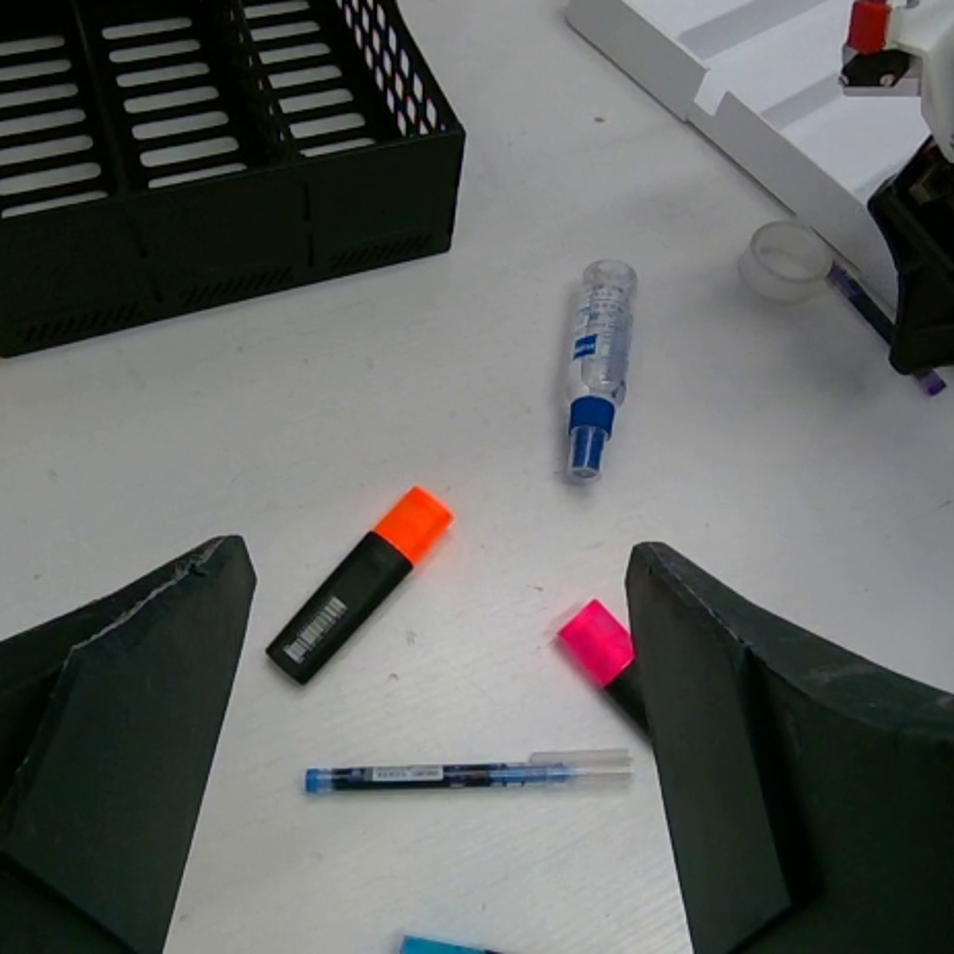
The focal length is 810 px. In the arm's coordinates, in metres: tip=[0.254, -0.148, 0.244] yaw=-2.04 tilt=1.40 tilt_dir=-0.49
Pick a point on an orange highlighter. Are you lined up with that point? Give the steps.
Orange highlighter: pixel (382, 561)
Spot straight below the gripper: (386, 764)
Offset right in the image: about -0.008 m
Offset up in the image: about 0.087 m
Image right, in the arm's axes = (cos(yaw), sin(yaw)) = (cos(-2.04), sin(-2.04)) = (-0.452, -0.892)
Image up, in the arm's axes = (-sin(yaw), cos(yaw)) = (0.892, -0.452)
Move = offset right * image right + offset up * image up = -0.008 * (-0.452, -0.892) + 0.087 * (0.892, -0.452) = (0.081, -0.032) m
Target = tip + move = (0.254, -0.148) + (0.081, -0.032) = (0.335, -0.180) m
Length of the move = sqrt(0.081^2 + (-0.032)^2) = 0.087 m
Lined up (within 0.02 m)? 0.087 >= 0.02, so no
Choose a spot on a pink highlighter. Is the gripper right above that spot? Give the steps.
Pink highlighter: pixel (596, 639)
Spot straight below the gripper: (386, 764)
Offset right in the image: about 0.090 m
Offset up in the image: about 0.055 m
Image right, in the arm's axes = (cos(yaw), sin(yaw)) = (cos(-2.04), sin(-2.04)) = (-0.452, -0.892)
Image up, in the arm's axes = (-sin(yaw), cos(yaw)) = (0.892, -0.452)
Move = offset right * image right + offset up * image up = 0.090 * (-0.452, -0.892) + 0.055 * (0.892, -0.452) = (0.008, -0.105) m
Target = tip + move = (0.254, -0.148) + (0.008, -0.105) = (0.262, -0.253) m
Length of the move = sqrt(0.008^2 + (-0.105)^2) = 0.105 m
Lined up (within 0.02 m)? 0.105 >= 0.02, so no
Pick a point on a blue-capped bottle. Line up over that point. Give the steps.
Blue-capped bottle: pixel (600, 336)
Spot straight below the gripper: (386, 764)
Offset right in the image: about 0.098 m
Offset up in the image: about 0.211 m
Image right, in the arm's axes = (cos(yaw), sin(yaw)) = (cos(-2.04), sin(-2.04)) = (-0.452, -0.892)
Image up, in the arm's axes = (-sin(yaw), cos(yaw)) = (0.892, -0.452)
Move = offset right * image right + offset up * image up = 0.098 * (-0.452, -0.892) + 0.211 * (0.892, -0.452) = (0.144, -0.183) m
Target = tip + move = (0.254, -0.148) + (0.144, -0.183) = (0.398, -0.331) m
Length of the move = sqrt(0.144^2 + (-0.183)^2) = 0.233 m
Already lined up (within 0.02 m)? 0.233 >= 0.02, so no
